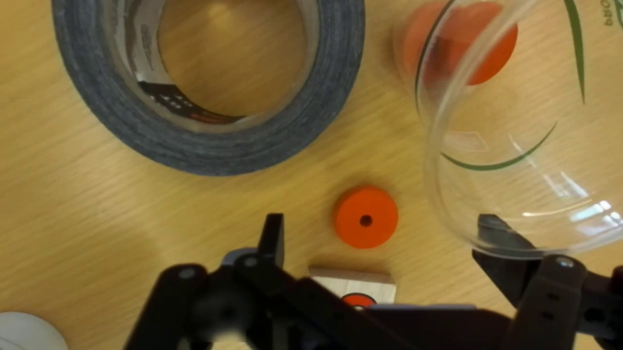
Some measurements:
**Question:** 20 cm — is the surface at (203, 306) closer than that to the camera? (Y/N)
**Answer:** Y

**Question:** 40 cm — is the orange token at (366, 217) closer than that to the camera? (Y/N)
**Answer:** Y

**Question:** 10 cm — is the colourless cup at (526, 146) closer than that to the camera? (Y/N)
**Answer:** N

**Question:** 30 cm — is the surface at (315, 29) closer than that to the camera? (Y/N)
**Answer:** Y

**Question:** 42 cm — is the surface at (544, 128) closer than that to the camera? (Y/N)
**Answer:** Y

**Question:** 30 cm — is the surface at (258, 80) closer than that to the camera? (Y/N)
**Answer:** Y

